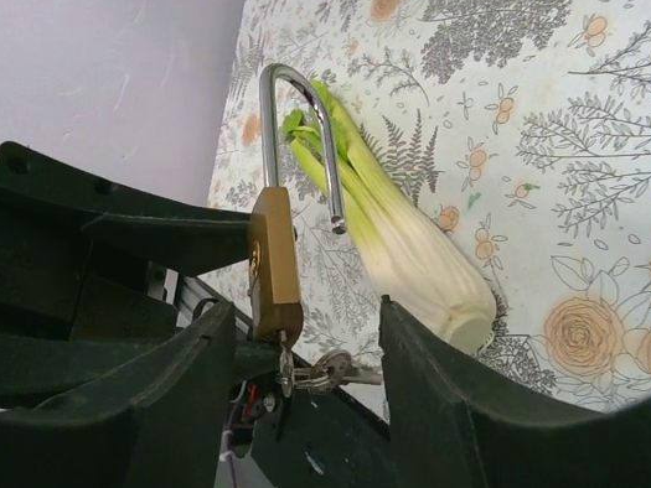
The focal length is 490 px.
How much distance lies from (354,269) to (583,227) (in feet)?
0.65

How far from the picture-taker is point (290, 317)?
15.8cm

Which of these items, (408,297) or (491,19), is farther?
(491,19)

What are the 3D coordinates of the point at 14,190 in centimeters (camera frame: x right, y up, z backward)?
(-11.9, 2.1, -18.1)

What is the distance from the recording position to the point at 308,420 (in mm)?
445

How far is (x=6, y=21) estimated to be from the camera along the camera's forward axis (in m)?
0.63

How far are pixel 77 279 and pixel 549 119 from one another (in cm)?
25.9

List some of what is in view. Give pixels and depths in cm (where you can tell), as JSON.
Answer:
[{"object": "ring", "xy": [303, 372]}, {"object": "pale green celery-like vegetable", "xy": [412, 245], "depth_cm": 30.9}]

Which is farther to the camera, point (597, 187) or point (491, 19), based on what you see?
point (491, 19)

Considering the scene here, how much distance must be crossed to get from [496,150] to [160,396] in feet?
0.92

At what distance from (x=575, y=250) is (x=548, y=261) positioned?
1.6 centimetres

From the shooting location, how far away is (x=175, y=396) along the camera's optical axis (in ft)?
0.27

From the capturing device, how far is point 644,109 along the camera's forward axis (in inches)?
9.33

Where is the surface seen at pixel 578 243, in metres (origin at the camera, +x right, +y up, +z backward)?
(0.131, 0.000, -0.255)

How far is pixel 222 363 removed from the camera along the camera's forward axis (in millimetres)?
120

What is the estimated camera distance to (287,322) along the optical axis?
160 mm

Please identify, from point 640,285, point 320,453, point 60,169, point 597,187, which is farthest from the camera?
point 320,453

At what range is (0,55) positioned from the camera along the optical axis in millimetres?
633
